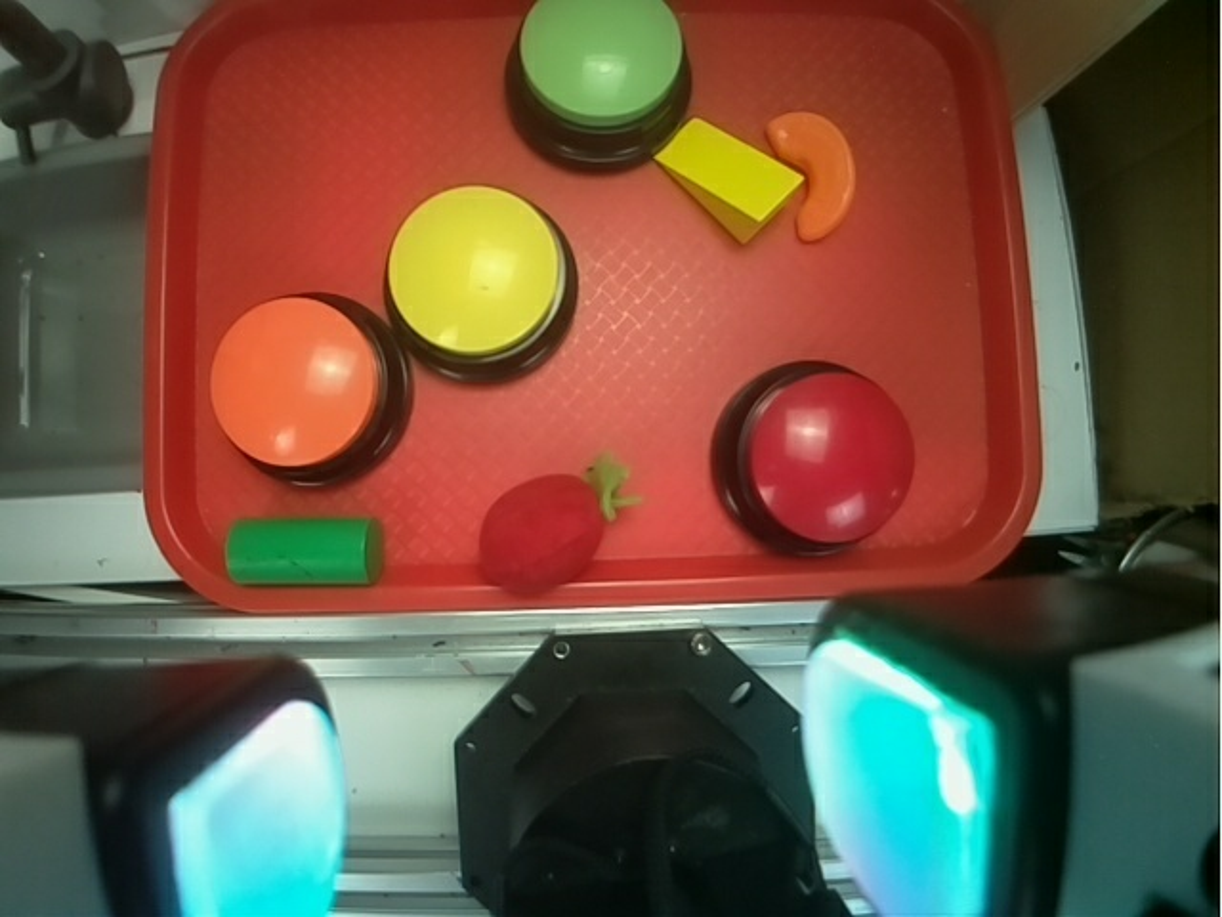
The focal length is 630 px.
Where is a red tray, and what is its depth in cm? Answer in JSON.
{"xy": [316, 115], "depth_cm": 29.5}
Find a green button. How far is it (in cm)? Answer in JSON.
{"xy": [600, 58], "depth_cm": 26.1}
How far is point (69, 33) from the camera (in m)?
0.271
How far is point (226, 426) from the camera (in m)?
0.250
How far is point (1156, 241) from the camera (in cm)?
27.0
